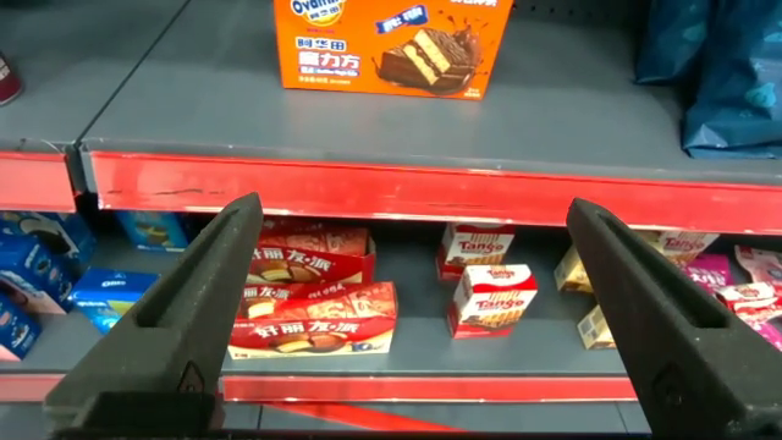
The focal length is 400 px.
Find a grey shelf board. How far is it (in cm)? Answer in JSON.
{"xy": [563, 120], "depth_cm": 35.2}
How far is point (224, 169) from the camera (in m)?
0.285
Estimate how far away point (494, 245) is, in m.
0.663
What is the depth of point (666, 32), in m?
0.396
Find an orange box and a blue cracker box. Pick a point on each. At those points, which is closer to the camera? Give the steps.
Orange box: pixel (411, 48), depth: about 32.4 cm
Blue cracker box: pixel (106, 292), depth: about 50.8 cm
Comparison: 32.4 < 50.8
Closer to the camera: orange box
